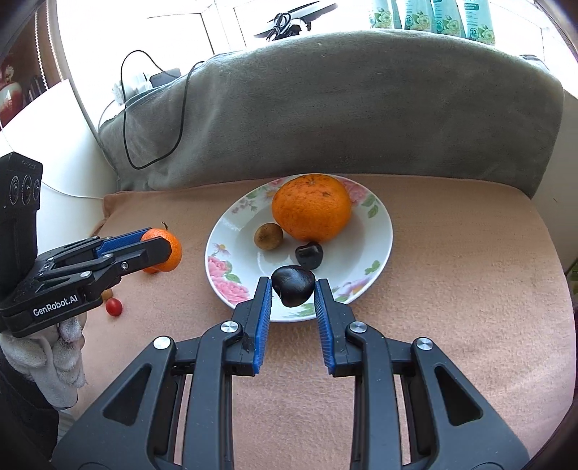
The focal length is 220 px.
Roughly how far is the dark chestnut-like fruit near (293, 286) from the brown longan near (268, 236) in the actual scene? They're about 0.108 meters apart.
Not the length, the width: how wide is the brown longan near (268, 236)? It measures about 0.029 meters.
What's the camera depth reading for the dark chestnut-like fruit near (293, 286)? Its depth is about 0.114 meters.
